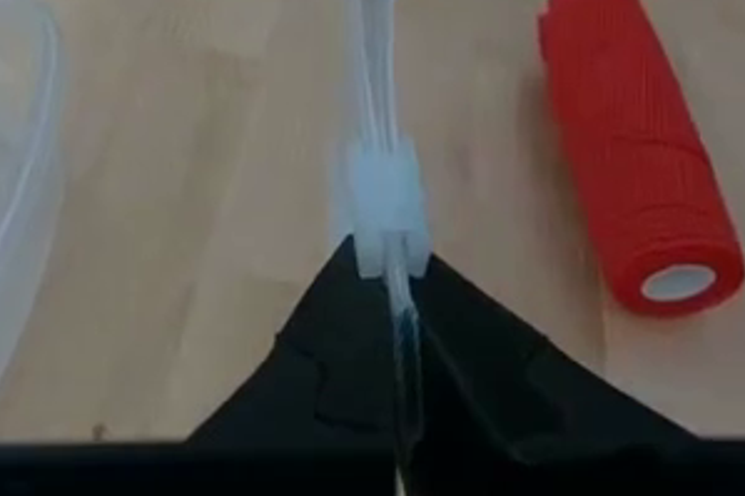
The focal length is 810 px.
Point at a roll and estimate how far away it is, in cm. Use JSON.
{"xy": [641, 133], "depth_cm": 24.9}
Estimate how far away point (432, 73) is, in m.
0.32
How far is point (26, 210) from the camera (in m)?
0.27
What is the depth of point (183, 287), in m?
0.26
